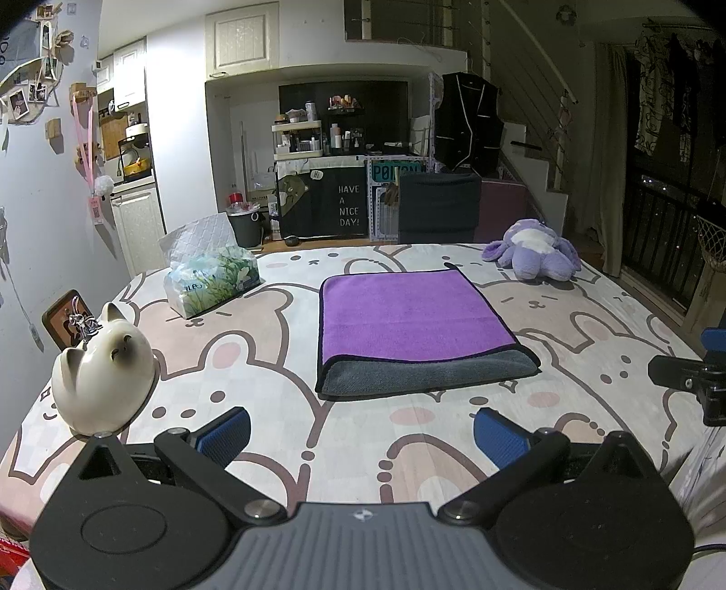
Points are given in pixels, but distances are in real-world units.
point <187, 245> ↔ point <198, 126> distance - 1.7 meters
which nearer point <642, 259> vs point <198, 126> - point <198, 126>
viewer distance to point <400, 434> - 0.3 meters
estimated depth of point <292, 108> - 2.0 meters
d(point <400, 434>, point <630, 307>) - 0.6 meters
